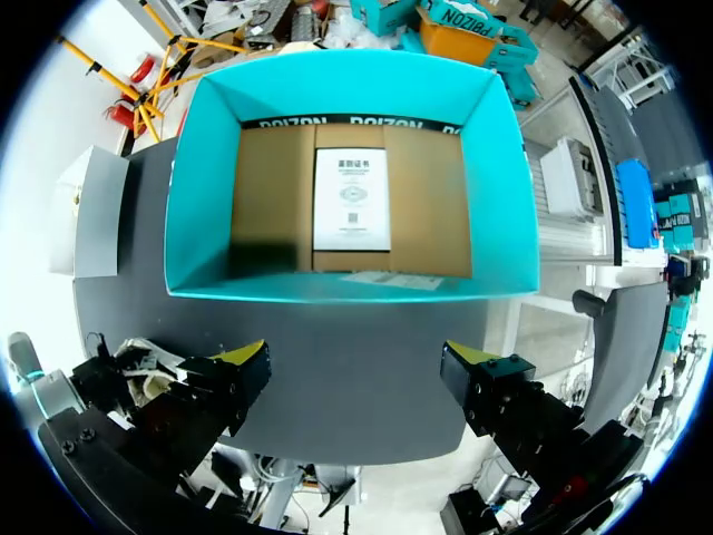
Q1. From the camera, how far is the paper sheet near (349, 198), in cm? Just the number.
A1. 34.5

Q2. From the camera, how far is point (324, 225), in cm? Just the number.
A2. 34.4

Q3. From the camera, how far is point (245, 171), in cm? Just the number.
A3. 33.7

